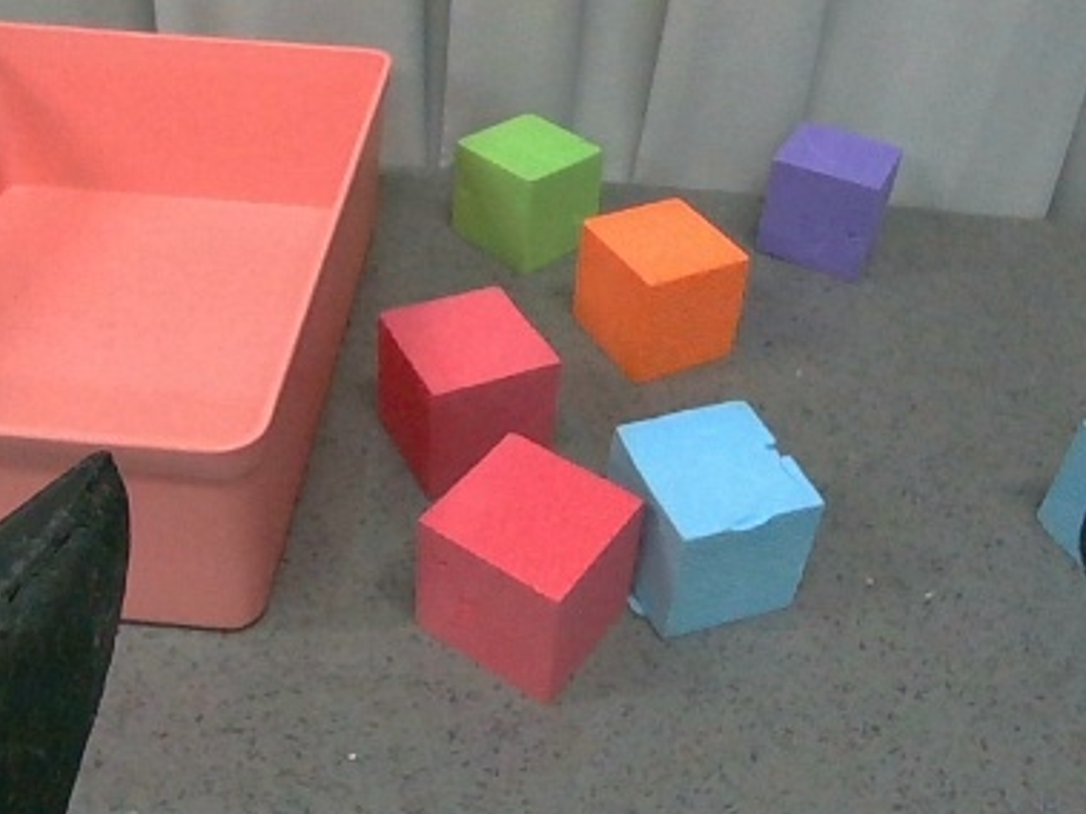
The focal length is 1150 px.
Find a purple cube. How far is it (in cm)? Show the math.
Pixel: (832, 173)
Opposite edges: (806, 264), (845, 132)
Span in pixels = √((845 - 806)² + (264 - 132)²) = 138 px
Real span ≈ 7.9 cm
Depth = focal length · real span / span in pixels = 1150 · 7.9 / 138 = 65.8 cm
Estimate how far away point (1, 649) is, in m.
0.076
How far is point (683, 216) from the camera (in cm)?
57.9
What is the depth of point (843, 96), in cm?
70.3
